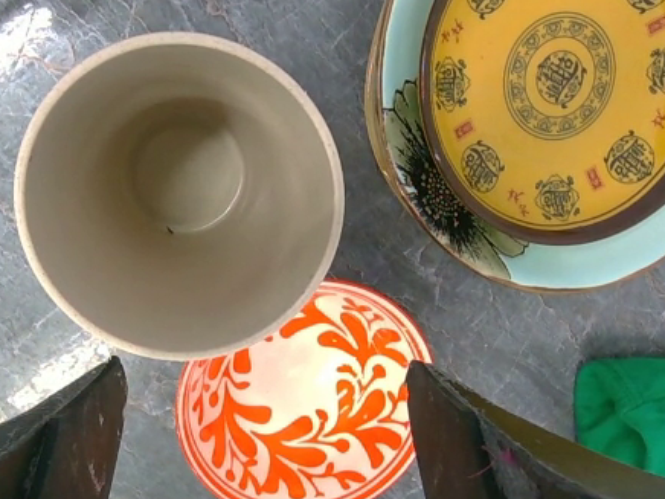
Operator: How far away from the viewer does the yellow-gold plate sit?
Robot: 267 mm
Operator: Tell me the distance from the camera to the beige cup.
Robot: 281 mm
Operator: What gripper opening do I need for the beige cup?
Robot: 85 mm
